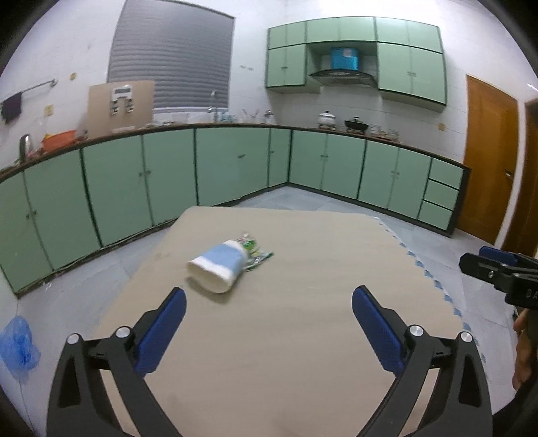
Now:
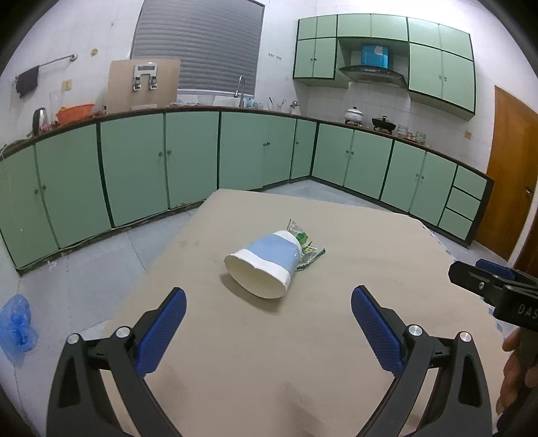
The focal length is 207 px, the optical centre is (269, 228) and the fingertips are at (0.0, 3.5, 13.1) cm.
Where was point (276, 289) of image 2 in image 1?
[222, 285]
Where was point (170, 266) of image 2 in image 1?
[148, 276]
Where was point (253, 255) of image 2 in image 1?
[206, 260]
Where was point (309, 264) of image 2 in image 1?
[256, 265]
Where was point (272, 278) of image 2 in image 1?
[218, 276]
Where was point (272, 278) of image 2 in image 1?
[218, 277]
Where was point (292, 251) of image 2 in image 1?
[236, 256]
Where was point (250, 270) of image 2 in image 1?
[203, 272]
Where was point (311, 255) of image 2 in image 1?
[258, 258]
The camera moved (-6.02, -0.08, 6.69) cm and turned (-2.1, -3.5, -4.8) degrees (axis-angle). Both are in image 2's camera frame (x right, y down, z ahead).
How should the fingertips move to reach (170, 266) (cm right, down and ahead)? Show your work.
In image 1: (148, 276)
Lens distortion: too large to triangulate
Depth: about 25.2 cm
Right of the camera: about -13.3 cm
Down from the camera: about 5.1 cm
Offset = (right, down, depth) - fingertips = (-13.3, 5.1, 25.2) - (0.0, 3.5, 13.1) = (-13.3, 1.6, 12.1) cm
Between the fingers? no
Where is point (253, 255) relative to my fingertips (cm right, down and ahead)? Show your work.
In image 1: (206, 260)
Lens distortion: too large to triangulate
Depth: about 22.6 cm
Right of the camera = (x - centre x) * depth / focal length = (253 - 269) * 22.6 / 207 = -1.7 cm
Down from the camera = (y - centre y) * depth / focal length = (255 - 228) * 22.6 / 207 = 2.9 cm
Offset = (right, down, depth) - fingertips = (-1.7, 2.9, 22.6) - (0.0, 3.5, 13.1) = (-1.7, -0.6, 9.5) cm
Between the fingers? no
